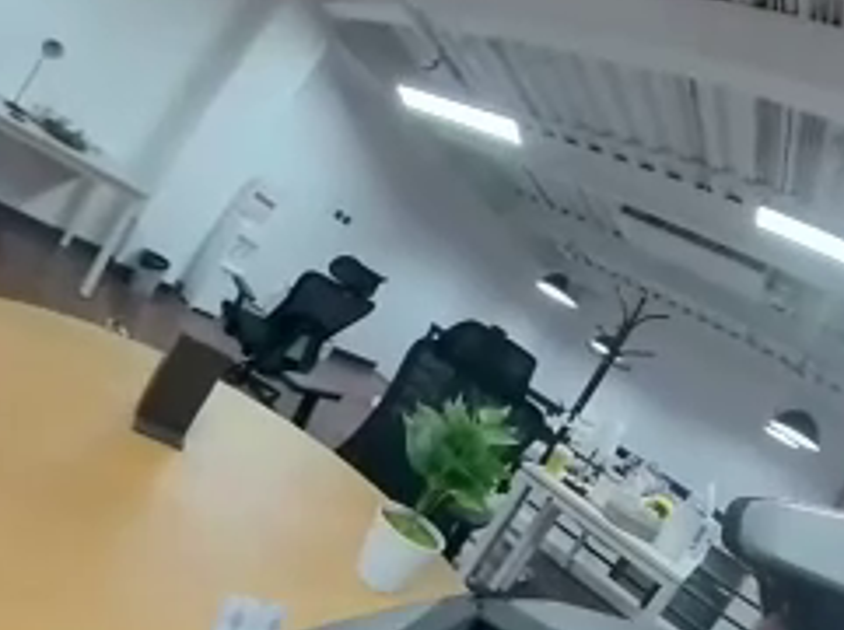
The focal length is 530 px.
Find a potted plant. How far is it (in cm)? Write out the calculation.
Position in the image: (464, 449)
Edges: (413, 578), (469, 405)
Span in pixels = √((469 − 413)² + (578 − 405)²) = 182 px
Actual span ≈ 25.9 cm
Distance from the camera = focal length × actual span / span in pixels = 530 × 25.9 / 182 = 75.4 cm
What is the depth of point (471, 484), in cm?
69.9
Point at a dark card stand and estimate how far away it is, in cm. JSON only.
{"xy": [190, 369], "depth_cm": 71.2}
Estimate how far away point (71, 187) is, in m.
3.195
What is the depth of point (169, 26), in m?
3.196
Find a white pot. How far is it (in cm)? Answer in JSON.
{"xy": [393, 561], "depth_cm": 69.0}
